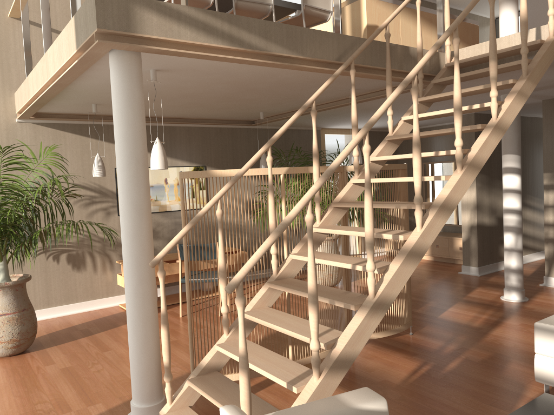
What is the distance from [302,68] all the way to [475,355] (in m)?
2.76

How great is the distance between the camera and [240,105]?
5.88m

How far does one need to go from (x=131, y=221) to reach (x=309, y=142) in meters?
5.45

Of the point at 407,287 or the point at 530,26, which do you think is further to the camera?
the point at 530,26

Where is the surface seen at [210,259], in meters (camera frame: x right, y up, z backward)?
(-0.48, -0.37, -3.44)

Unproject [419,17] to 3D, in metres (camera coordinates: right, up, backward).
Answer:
(1.26, 1.69, -4.24)

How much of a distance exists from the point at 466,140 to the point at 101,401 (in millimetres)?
5899

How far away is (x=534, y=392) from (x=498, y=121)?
1.89 m

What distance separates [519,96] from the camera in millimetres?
3442

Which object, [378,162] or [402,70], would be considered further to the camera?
[402,70]

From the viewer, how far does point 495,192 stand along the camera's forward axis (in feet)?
23.9

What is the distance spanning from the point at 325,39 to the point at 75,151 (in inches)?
146

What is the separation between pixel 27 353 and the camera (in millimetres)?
4621

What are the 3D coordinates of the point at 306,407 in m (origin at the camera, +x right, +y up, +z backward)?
(0.13, -0.85, -2.04)

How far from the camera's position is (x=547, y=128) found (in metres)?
6.10

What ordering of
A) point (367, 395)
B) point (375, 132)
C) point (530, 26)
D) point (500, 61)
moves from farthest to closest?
point (375, 132)
point (530, 26)
point (500, 61)
point (367, 395)

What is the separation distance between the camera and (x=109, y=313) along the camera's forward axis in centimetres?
594

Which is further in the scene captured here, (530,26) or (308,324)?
(530,26)

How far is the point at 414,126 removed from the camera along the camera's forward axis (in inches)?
111

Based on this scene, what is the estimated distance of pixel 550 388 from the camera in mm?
3360

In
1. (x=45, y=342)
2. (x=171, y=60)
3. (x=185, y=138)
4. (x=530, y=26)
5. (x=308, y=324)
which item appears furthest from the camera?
(x=530, y=26)

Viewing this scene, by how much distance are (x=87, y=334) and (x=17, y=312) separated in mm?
838

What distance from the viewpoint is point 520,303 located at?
18.0 ft
